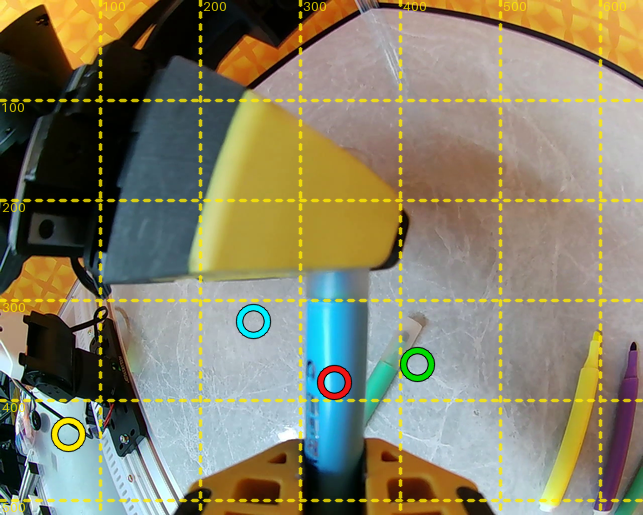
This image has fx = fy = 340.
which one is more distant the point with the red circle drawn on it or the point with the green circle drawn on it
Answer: Farther: the point with the green circle drawn on it
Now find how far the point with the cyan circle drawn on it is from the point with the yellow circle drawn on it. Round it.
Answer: About 42 centimetres, straight-line.
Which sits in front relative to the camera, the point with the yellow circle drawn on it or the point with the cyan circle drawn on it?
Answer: That would be the point with the cyan circle drawn on it.
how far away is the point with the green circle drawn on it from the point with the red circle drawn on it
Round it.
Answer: My estimate is 17 centimetres.
